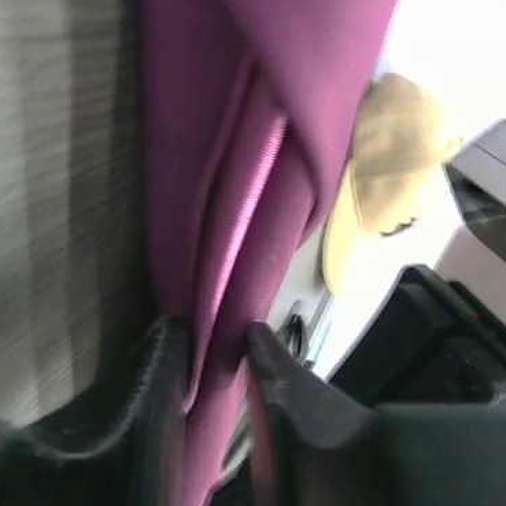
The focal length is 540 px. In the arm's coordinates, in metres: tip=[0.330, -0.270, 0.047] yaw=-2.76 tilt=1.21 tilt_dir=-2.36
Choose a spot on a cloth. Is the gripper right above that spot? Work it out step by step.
Cloth: at (266, 22)
Spot straight below the gripper: (214, 327)
Gap right in the image ~ 0.022 m
Gap up in the image ~ 0.076 m
Image right, in the arm's axes = (cos(yaw), sin(yaw)) = (cos(-2.76), sin(-2.76)) = (-0.928, -0.372)
Image up, in the arm's axes = (-sin(yaw), cos(yaw)) = (0.372, -0.928)
Move = gap right * image right + gap up * image up = 0.022 * (-0.928, -0.372) + 0.076 * (0.372, -0.928) = (0.008, -0.079) m
Target = tip + move = (0.330, -0.270) + (0.008, -0.079) = (0.338, -0.349) m
Length of the move = sqrt(0.008**2 + (-0.079)**2) = 0.079 m
Lined up (within 0.02 m)? 0.079 >= 0.02, so no
